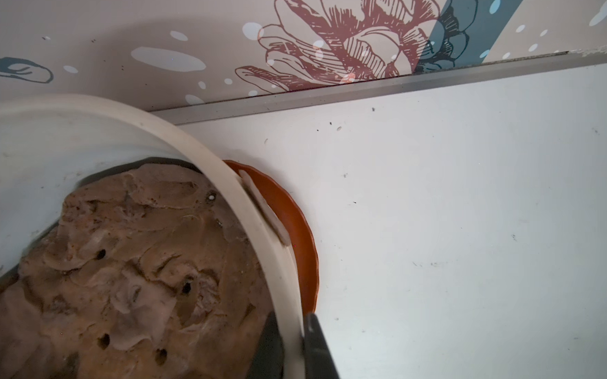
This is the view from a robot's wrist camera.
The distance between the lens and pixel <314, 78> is twenty-nine centimetres.
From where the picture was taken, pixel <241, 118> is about twenty-seven centimetres away.
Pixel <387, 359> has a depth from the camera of twenty-four centimetres.
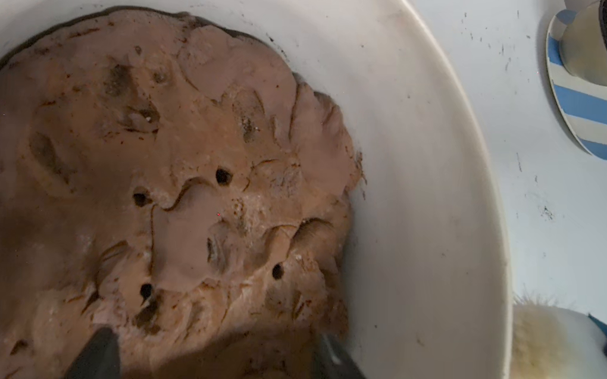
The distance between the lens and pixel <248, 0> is seventeen centimetres.
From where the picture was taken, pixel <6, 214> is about twelve centimetres away.
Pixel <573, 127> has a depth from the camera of sixty-one centimetres.
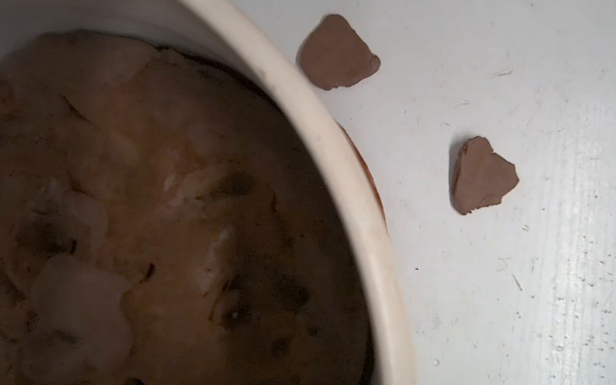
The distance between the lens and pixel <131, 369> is fifteen centimetres.
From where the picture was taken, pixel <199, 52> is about fourteen centimetres away.
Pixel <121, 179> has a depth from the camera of fifteen centimetres.
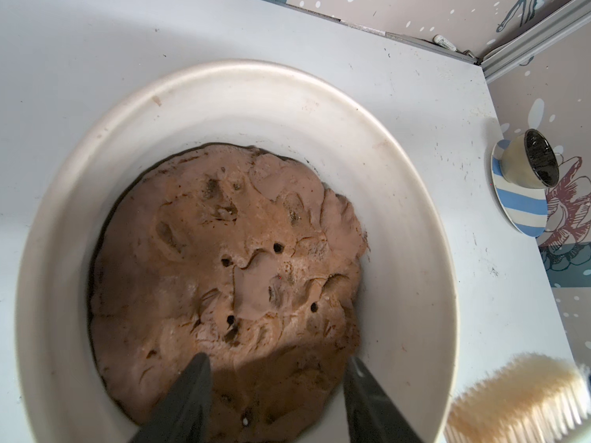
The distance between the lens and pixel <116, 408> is twelve centimetres.
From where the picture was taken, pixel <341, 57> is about forty-two centimetres away.
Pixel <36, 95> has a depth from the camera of twenty-two centimetres.
